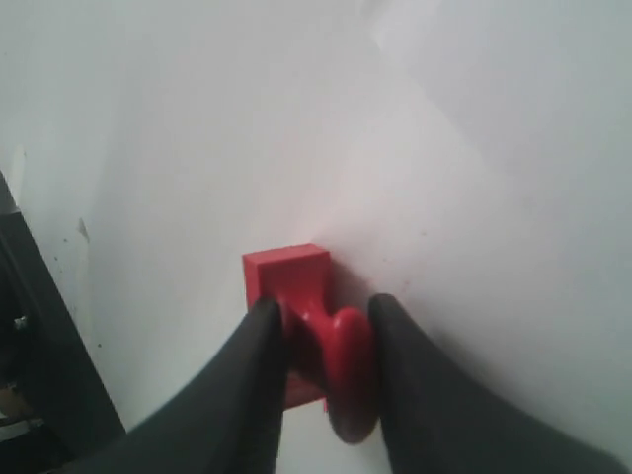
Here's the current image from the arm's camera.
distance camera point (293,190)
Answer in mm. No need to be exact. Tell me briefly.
Depth: 154mm.
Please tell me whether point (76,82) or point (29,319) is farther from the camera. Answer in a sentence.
I'd go with point (29,319).
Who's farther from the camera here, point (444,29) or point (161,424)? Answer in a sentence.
Point (444,29) is deeper.
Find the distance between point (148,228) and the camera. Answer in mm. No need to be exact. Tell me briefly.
Around 221mm.
